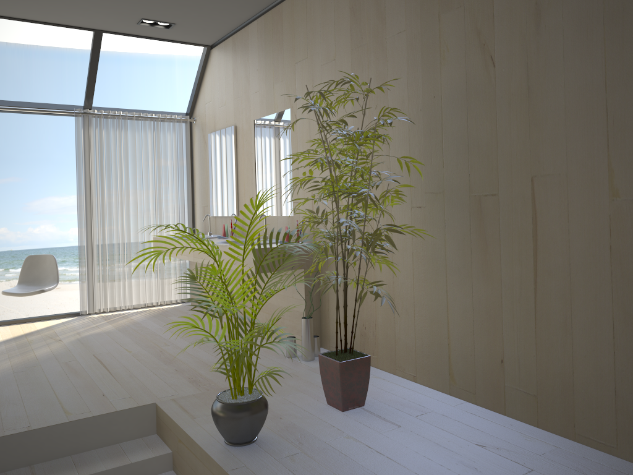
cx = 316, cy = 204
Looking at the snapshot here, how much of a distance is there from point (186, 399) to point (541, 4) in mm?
2711

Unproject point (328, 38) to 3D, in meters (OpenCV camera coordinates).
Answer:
(0.09, -1.19, 3.91)

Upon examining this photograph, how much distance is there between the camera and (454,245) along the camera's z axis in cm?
295

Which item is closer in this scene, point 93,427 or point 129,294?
point 93,427

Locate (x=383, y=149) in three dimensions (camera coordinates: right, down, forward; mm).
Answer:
(420, -346, 3428)

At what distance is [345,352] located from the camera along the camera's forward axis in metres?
2.91

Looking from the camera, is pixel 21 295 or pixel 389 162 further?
pixel 21 295

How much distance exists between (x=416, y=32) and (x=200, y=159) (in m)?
3.48

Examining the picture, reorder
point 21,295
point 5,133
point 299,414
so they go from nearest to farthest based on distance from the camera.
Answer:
point 299,414
point 21,295
point 5,133

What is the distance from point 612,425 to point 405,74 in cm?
207

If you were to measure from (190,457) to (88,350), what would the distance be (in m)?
1.99

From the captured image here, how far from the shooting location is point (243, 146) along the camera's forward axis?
5.12 meters

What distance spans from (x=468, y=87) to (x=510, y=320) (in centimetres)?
119

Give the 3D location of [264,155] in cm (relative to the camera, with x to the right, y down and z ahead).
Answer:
(-45, -43, 478)

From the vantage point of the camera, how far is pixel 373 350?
11.7 ft

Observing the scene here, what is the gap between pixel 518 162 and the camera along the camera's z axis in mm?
2598

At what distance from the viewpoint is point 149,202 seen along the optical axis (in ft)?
19.2

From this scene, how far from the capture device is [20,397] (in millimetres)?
3168

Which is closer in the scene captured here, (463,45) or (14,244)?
(463,45)

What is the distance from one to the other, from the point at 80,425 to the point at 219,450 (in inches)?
34.7

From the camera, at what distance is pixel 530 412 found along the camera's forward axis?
258 centimetres

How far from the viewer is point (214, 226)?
5.77 meters

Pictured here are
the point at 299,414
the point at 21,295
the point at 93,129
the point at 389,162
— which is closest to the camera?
the point at 299,414
